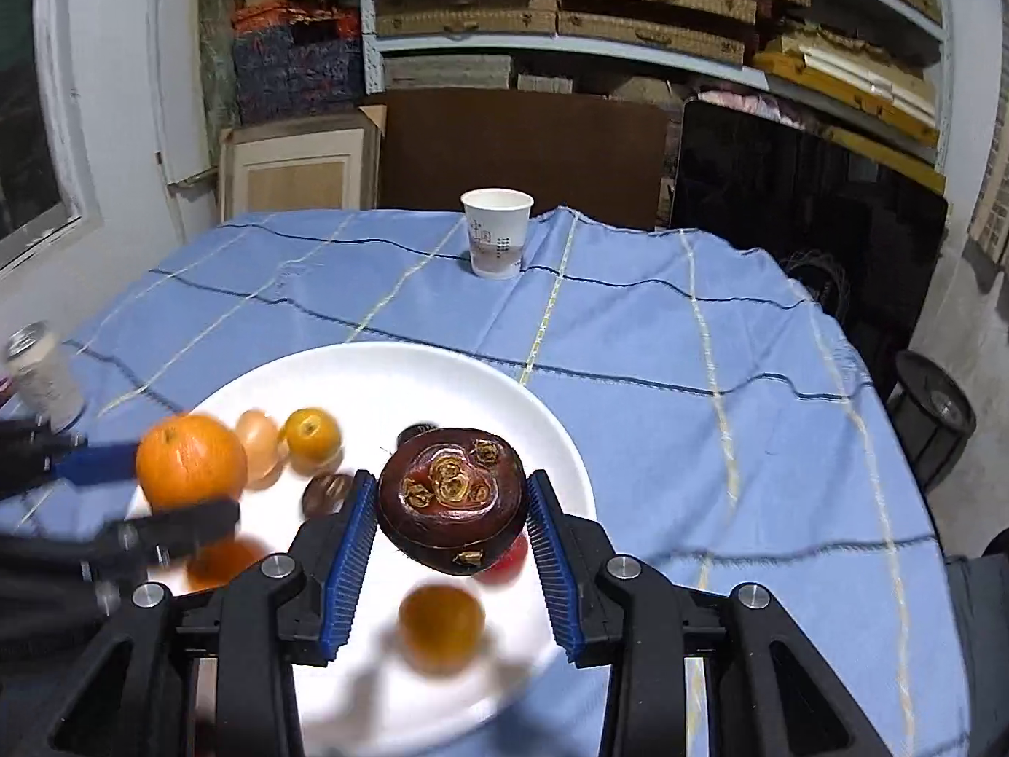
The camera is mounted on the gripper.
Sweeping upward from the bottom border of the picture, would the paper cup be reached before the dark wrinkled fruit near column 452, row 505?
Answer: no
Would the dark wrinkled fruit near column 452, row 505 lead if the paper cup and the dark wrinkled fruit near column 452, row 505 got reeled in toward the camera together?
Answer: yes
